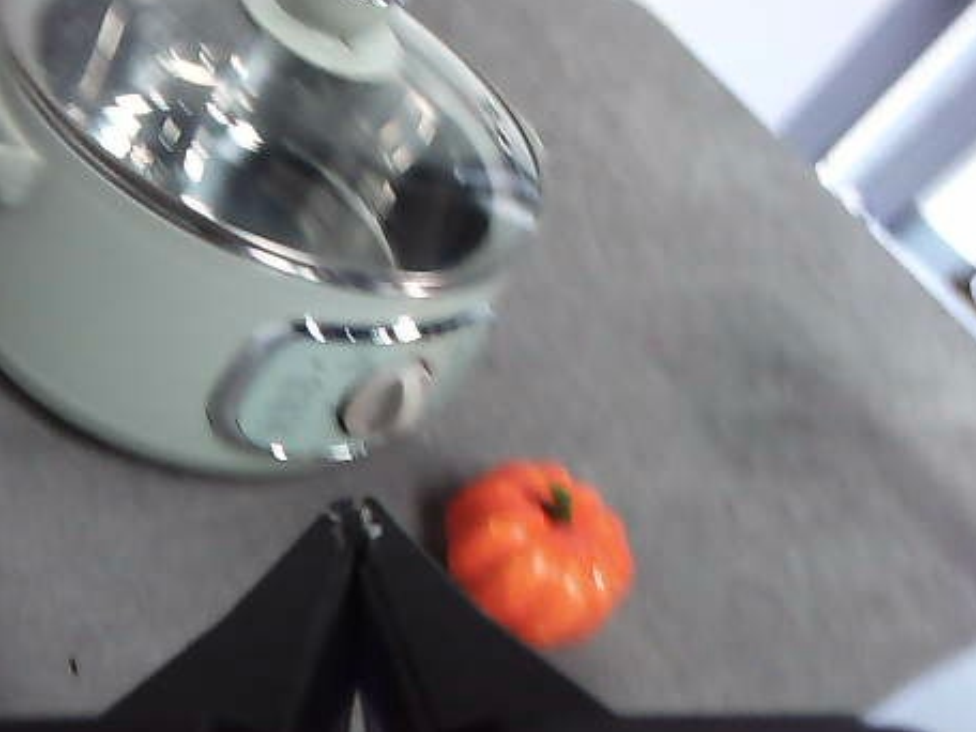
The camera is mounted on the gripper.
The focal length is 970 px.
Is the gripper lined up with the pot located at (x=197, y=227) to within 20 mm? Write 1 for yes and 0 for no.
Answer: 0
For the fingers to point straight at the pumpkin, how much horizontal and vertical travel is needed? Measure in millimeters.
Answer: 78 mm to the right, then 157 mm down.
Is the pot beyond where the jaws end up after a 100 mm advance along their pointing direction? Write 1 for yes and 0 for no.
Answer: 1
